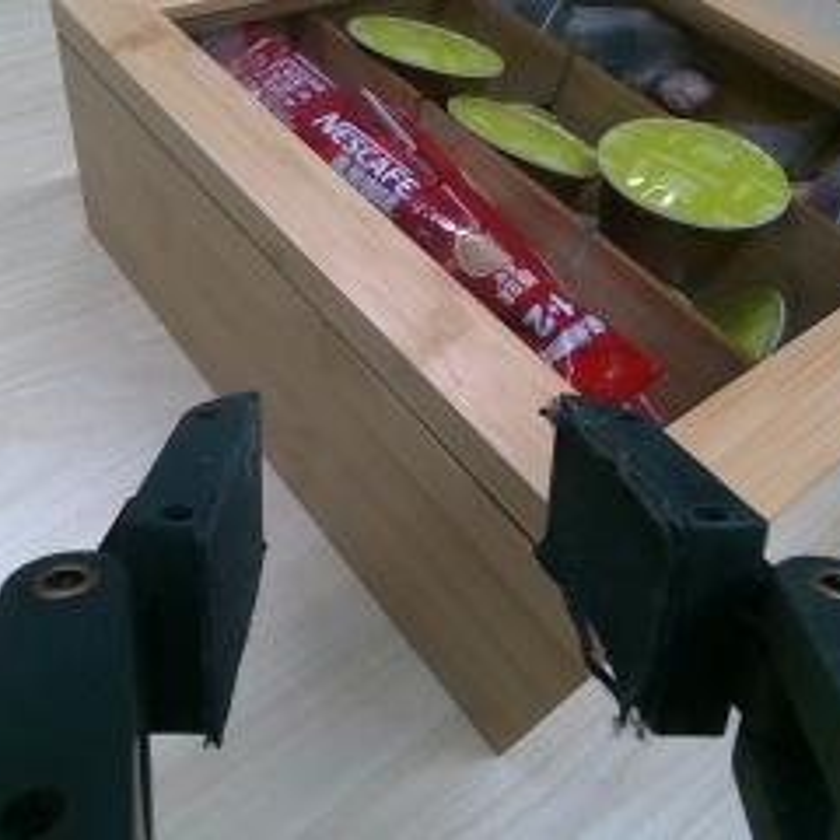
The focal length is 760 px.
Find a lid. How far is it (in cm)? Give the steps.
Location: (677, 166)
Opposite edges: (600, 141), (786, 203)
Span in pixels = sqrt((786 - 600)^2 + (203 - 141)^2) = 196 px
True span: about 5.3 cm
Distance from the camera = focal length * true span / span in pixels = 760 * 5.3 / 196 = 20.6 cm
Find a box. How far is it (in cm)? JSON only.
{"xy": [313, 313], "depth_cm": 16.9}
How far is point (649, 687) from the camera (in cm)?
7.8
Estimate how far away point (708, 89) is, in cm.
28.6
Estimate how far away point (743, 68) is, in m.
0.272
